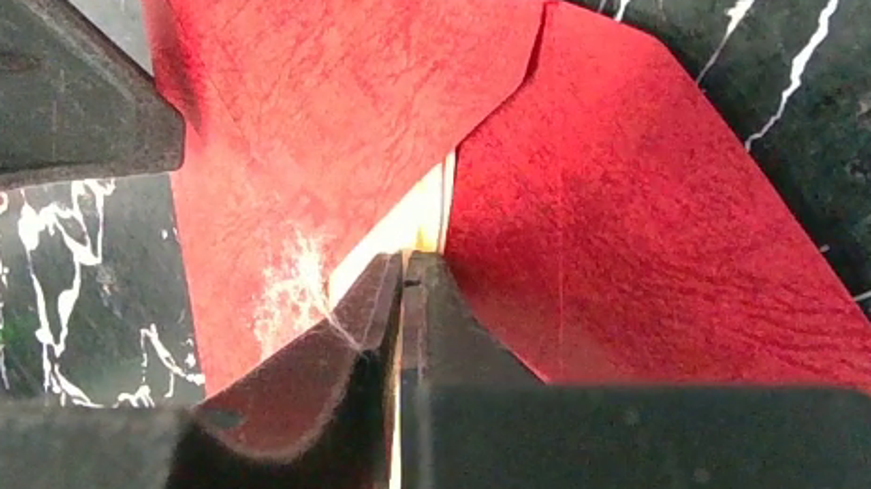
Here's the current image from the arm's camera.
Input: Should the TCP slide left or right to align with the envelope at (644, 275)?
Output: Right
Input: Tell me the distance from the viewpoint to the envelope at (644, 275). Give it in mm. A rough figure will do.
Output: 117 mm
